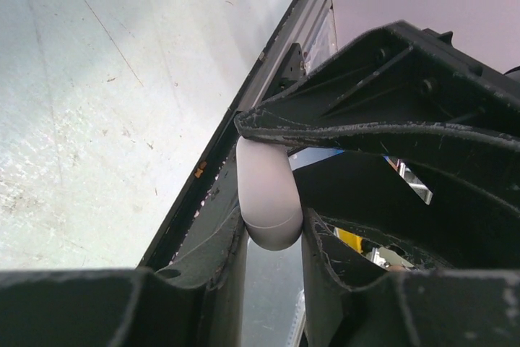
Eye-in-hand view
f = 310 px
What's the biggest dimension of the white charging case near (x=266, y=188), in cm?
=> That's around 5 cm.
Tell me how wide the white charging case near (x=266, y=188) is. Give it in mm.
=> Looks like 23 mm.
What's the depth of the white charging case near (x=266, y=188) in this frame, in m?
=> Roughly 0.12 m.
